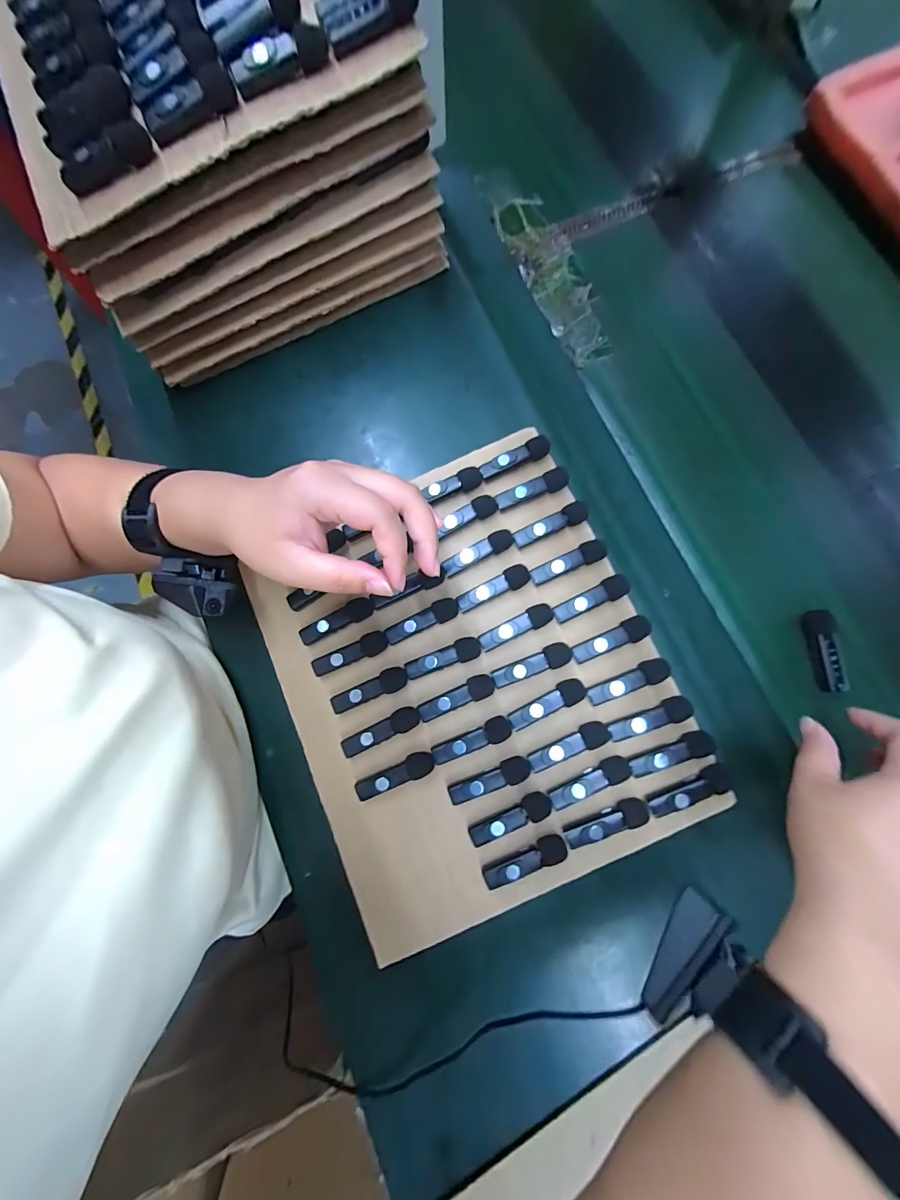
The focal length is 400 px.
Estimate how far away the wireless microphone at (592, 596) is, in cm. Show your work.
Edge pixels: (553, 613), (627, 581)
Actual span across the view ≈ 6.7 cm
Span in the image = √((627 − 553)² + (613 − 581)²) = 81 px
Distance = focal length × actual span / span in the image = 400 × 6.7 / 81 = 33.1 cm
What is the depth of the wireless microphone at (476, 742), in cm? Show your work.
Edge pixels: (434, 761), (511, 723)
Actual span across the view ≈ 6.9 cm
Span in the image = √((511 − 434)² + (761 − 723)²) = 86 px
Distance = focal length × actual span / span in the image = 400 × 6.9 / 86 = 32.1 cm
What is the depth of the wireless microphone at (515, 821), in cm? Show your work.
Edge pixels: (471, 839), (550, 800)
Actual span across the view ≈ 6.8 cm
Span in the image = √((550 − 471)² + (839 − 800)²) = 88 px
Distance = focal length × actual span / span in the image = 400 × 6.8 / 88 = 30.9 cm
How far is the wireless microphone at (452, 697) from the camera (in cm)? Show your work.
Edge pixels: (419, 713), (494, 681)
Actual span across the view ≈ 6.7 cm
Span in the image = √((494 − 419)² + (713 − 681)²) = 82 px
Distance = focal length × actual span / span in the image = 400 × 6.7 / 82 = 32.7 cm
